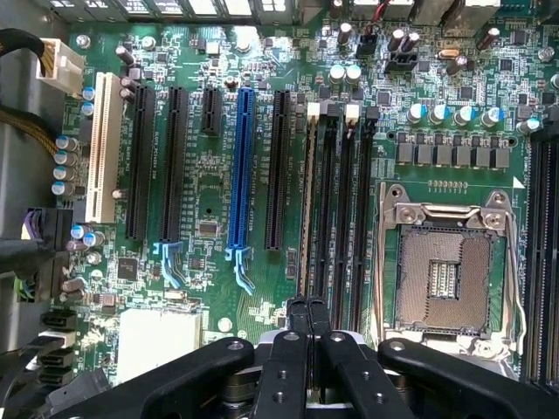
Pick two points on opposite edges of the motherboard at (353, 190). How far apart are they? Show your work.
Physical span ≈ 26.9 cm
Edges: (58, 195), (529, 188)
Span in the image = √((529 − 58)² + (195 − 188)²) = 471 px
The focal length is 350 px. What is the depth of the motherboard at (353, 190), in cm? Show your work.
Depth = focal length × physical span / span in the image = 350 × 26.9 / 471 = 20.0 cm
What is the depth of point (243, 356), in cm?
9.8
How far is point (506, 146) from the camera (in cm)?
18.9
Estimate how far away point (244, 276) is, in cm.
19.6
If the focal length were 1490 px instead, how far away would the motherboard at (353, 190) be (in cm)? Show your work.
Depth = focal length × physical span / span in the image = 1490 × 26.9 / 471 = 85.1 cm
